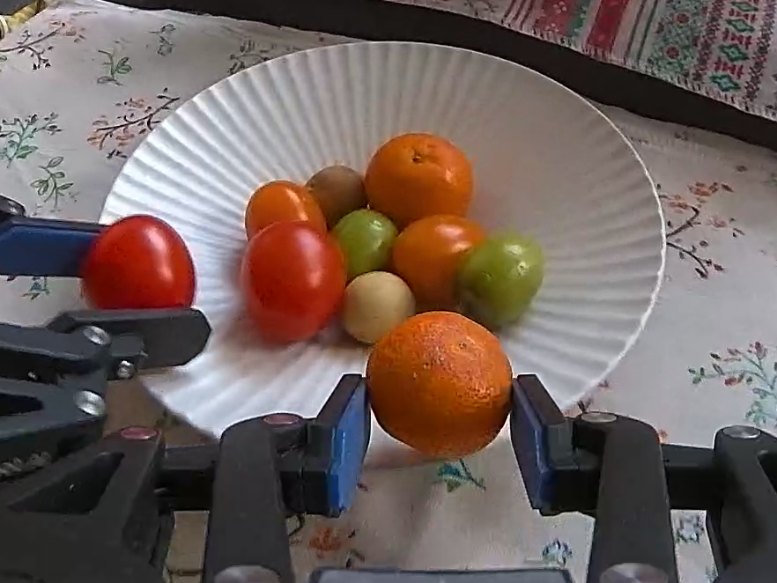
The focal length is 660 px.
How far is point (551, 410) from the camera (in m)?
0.113
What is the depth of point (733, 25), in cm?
31.0
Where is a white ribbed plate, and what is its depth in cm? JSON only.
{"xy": [558, 174], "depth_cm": 26.4}
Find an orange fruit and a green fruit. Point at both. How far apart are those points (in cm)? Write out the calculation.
Orange fruit: pixel (441, 372), depth ≈ 13.4 cm
Green fruit: pixel (499, 273), depth ≈ 21.7 cm
Offset across the image ≈ 2.5 cm
Depth offset = 21.7 - 13.4 = 8.3 cm
Straight-line distance = sqrt(offset across the image^2 + depth offset^2) = sqrt(2.5^2 + 8.3^2) = 8.7 cm
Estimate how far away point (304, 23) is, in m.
0.387
